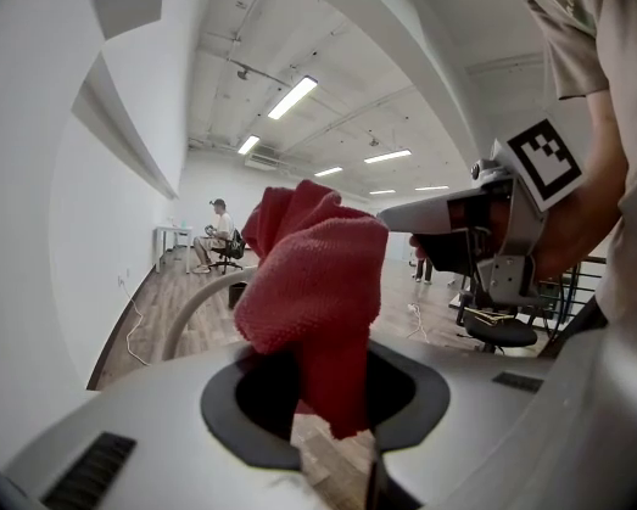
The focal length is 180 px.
### Which object lies further away from the lens, pixel (450, 160) or pixel (356, 129)? Answer in JSON.
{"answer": "pixel (450, 160)"}

### What's the distance to pixel (175, 118) from the camera position? Answer in m. Answer in JSON.
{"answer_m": 1.71}

### Could you estimate how far pixel (150, 231) is from the camera? Answer in m. Answer in JSON.
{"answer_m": 2.10}

### Figure out whether pixel (378, 72) or pixel (184, 181) is nearer the camera. Answer in JSON.
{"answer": "pixel (378, 72)"}

### At what distance from the camera does pixel (430, 306) appear? Answer in m. Answer in JSON.
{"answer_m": 2.45}

### From pixel (450, 160), how far is pixel (150, 231)? Answer in m. Answer in JSON.
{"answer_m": 6.86}

### Work out how far pixel (430, 306) is from pixel (184, 181). Answer in m. Answer in JSON.
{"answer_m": 5.85}

